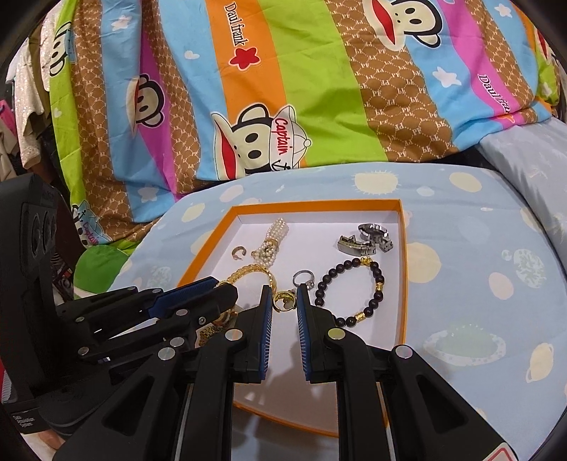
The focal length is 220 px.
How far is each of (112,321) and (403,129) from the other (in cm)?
44.2

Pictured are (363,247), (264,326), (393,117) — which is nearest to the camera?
(264,326)

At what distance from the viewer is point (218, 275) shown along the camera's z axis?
24.1cm

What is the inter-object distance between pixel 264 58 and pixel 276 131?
0.182 m

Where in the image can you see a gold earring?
(285, 300)

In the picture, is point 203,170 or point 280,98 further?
point 203,170

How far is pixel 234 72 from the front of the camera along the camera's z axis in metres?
0.371

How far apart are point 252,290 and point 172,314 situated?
0.107m

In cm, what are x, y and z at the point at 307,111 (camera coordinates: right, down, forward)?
(4.3, -24.8, 37.7)

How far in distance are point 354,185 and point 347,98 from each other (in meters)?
0.203

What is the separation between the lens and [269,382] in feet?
0.464

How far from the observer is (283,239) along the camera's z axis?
0.817 ft

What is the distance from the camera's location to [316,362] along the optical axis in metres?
0.069

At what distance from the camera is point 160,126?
519 millimetres

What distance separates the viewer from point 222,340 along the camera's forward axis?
0.074 meters

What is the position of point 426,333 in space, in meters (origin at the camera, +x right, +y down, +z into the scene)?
(0.106, 0.070, 0.128)

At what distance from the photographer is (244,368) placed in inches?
2.58

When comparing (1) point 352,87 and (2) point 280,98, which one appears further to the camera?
(2) point 280,98
